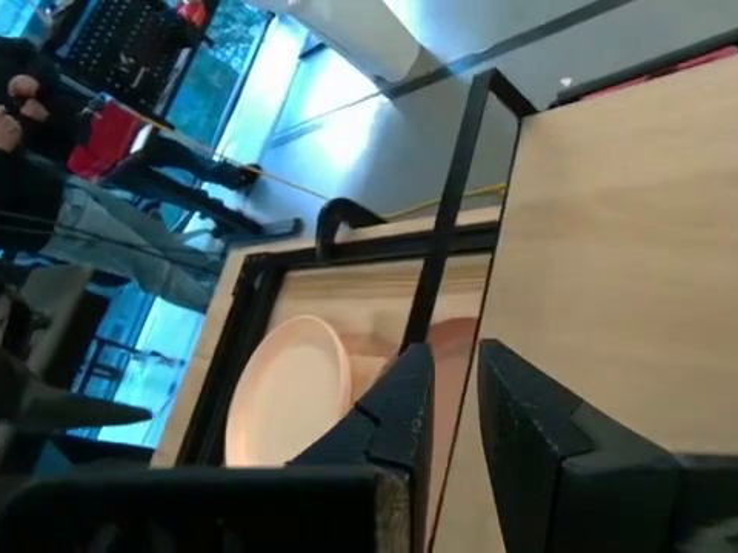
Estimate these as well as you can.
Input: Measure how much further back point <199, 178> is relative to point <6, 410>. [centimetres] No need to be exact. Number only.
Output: 268
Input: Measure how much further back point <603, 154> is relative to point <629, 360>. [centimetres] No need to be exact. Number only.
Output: 4
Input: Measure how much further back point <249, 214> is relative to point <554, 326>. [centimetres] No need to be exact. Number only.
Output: 289
